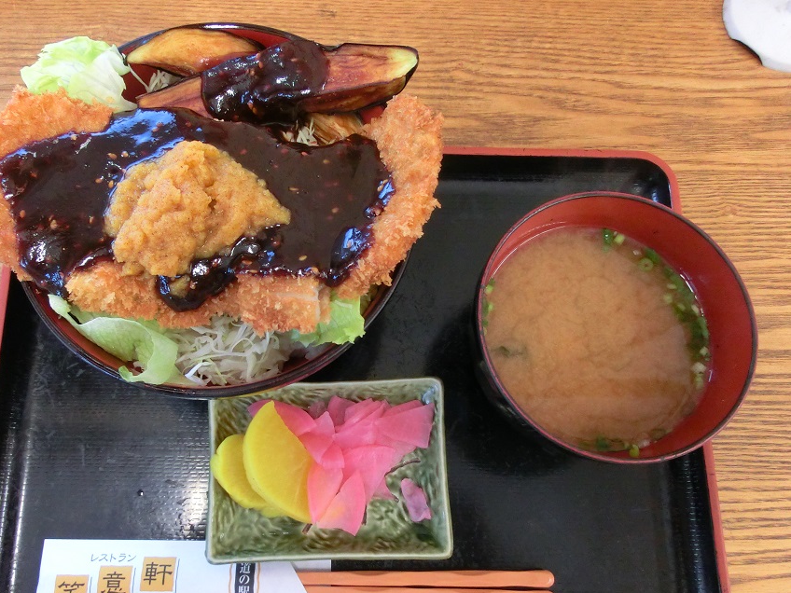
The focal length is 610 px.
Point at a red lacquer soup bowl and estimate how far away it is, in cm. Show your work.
Position in the image: (694, 270)
Endpoints: (543, 206), (739, 405)
Size in the image = √((739 − 543)² + (405 − 206)²) = 279 px
Physical size ≈ 12.8 cm
Depth = focal length × physical size / size in the image = 610 × 12.8 / 279 = 28.0 cm
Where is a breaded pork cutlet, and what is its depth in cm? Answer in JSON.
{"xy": [244, 294], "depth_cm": 25.9}
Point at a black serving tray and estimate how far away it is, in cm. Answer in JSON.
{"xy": [494, 469], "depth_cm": 30.8}
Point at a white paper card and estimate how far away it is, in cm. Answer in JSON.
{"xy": [167, 590], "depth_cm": 28.7}
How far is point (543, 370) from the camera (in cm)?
28.9
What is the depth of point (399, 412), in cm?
29.5
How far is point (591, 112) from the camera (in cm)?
36.4
